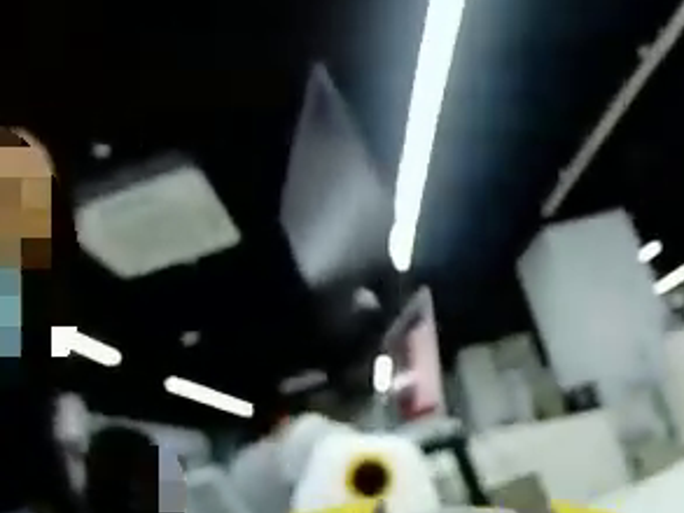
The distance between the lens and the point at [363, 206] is ninety-two centimetres.
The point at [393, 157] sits three hundred twenty-seven centimetres from the camera.
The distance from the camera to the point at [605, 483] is one hundred eighty-one centimetres.
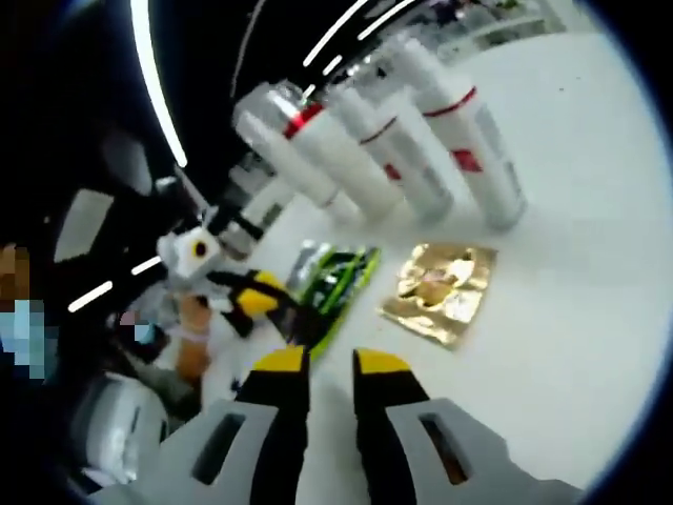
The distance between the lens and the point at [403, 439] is four centimetres.
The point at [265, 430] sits four centimetres from the camera.
